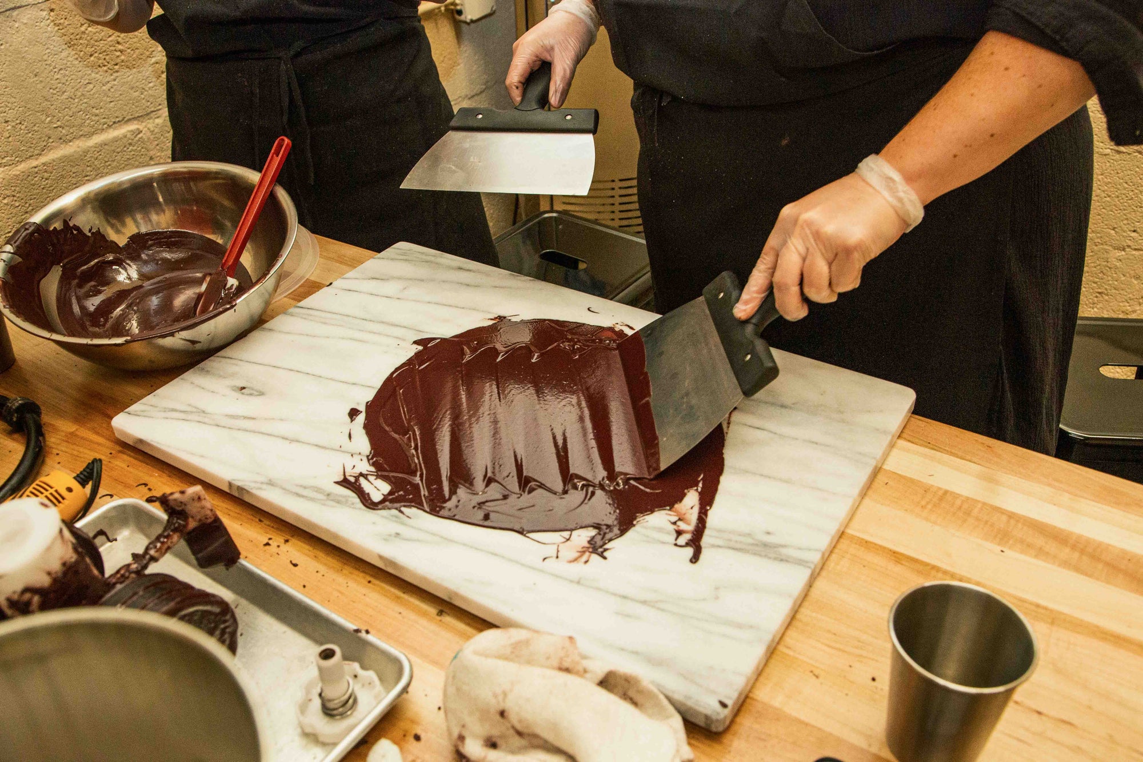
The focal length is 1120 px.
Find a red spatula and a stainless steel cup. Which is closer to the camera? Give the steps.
Red spatula: pixel (242, 229), depth ≈ 113.2 cm
Stainless steel cup: pixel (952, 669), depth ≈ 75.1 cm
Depths: 75.1 < 113.2
Answer: stainless steel cup
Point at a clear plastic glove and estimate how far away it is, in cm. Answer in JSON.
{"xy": [820, 247], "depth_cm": 94.8}
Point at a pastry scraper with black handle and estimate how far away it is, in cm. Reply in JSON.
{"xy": [697, 370], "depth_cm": 99.8}
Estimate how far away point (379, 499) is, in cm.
94.4
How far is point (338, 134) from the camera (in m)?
1.426
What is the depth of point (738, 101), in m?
1.115
